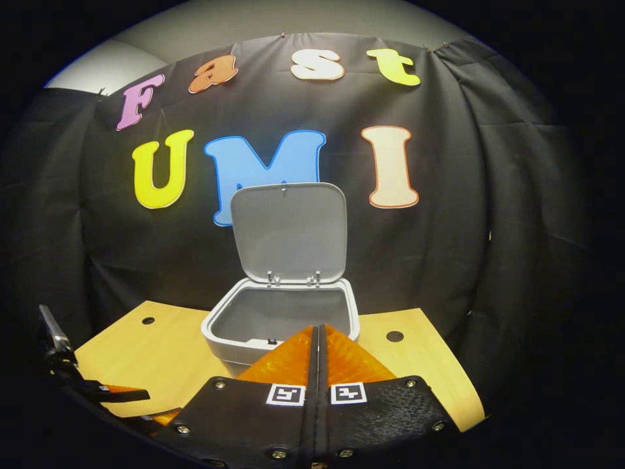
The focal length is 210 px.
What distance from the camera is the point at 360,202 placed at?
587 mm

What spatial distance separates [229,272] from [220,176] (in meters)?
0.343

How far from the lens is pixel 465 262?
605 millimetres

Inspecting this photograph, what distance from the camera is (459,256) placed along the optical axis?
605 mm

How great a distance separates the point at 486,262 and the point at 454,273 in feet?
0.468

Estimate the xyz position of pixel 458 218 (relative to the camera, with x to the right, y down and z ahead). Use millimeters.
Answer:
(495, -65, 582)

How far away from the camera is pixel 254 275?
0.381m

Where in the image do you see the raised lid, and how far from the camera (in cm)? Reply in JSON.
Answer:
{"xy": [288, 231], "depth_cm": 35.5}

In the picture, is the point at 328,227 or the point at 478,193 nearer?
the point at 328,227

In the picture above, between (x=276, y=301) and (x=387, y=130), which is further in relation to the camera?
(x=387, y=130)

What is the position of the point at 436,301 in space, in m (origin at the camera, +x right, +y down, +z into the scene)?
(0.463, 0.282, 0.646)

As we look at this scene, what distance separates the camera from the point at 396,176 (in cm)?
56.7

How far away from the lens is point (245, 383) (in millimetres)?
62

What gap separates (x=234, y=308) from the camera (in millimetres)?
306

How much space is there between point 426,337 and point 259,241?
0.580m

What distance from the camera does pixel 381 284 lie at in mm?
643

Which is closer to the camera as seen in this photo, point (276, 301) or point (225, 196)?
point (276, 301)

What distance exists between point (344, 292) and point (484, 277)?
2.092 feet
